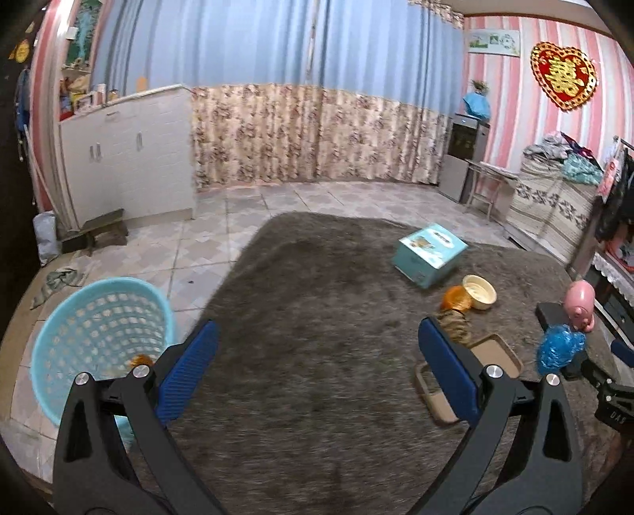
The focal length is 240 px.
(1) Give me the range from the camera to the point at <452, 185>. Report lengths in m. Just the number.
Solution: 2.48
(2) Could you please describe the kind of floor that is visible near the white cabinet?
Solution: The floor near the white cabinet is covered with light-coloured patterned tiles.
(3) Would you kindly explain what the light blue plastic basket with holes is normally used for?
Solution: It is normally used for holding laundry or storing household items.
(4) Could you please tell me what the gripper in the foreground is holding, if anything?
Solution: The gripper's jaws are open and it isn't holding anything.
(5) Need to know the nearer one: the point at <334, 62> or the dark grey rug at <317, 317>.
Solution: dark grey rug at <317, 317>
